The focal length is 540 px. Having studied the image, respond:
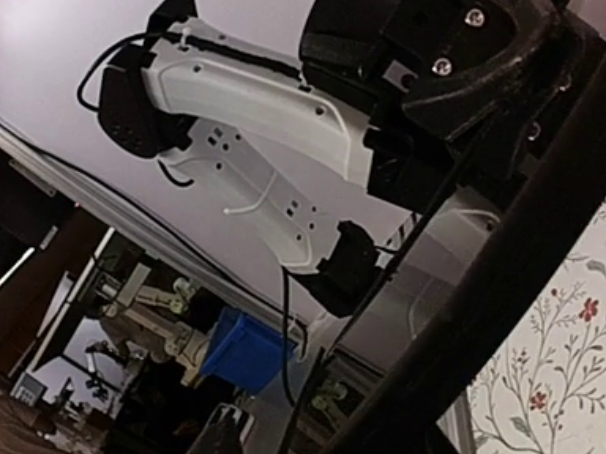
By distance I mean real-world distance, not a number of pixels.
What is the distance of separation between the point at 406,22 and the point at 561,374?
0.286 m

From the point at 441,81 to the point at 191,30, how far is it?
0.858ft

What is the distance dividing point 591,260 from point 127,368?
385.0 cm

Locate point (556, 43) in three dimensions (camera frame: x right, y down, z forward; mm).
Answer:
(62, -43, 115)

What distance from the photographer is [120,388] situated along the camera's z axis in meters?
3.715

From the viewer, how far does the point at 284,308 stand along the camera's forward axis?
817 millimetres

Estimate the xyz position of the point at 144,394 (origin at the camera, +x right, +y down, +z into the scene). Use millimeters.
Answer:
(-1167, 1259, 3756)

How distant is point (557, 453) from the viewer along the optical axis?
0.309m

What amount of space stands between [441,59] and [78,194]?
30.07 inches

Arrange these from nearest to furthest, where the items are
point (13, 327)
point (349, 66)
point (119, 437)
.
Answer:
point (349, 66)
point (119, 437)
point (13, 327)

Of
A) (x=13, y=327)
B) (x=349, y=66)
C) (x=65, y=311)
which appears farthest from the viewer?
(x=13, y=327)

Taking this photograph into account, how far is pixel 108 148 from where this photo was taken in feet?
2.633

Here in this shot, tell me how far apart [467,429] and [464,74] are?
0.346 meters

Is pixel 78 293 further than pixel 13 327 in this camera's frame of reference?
No

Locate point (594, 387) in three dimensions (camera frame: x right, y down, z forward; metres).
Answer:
(0.193, 0.111, 0.314)

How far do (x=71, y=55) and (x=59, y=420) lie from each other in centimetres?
307.1

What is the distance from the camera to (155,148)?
1.422ft

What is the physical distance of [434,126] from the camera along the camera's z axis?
0.180 m

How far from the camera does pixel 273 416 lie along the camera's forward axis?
815mm

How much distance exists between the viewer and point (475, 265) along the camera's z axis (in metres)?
0.073

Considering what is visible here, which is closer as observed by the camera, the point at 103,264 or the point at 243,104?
the point at 243,104

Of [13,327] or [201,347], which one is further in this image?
[13,327]

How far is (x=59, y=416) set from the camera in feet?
10.265
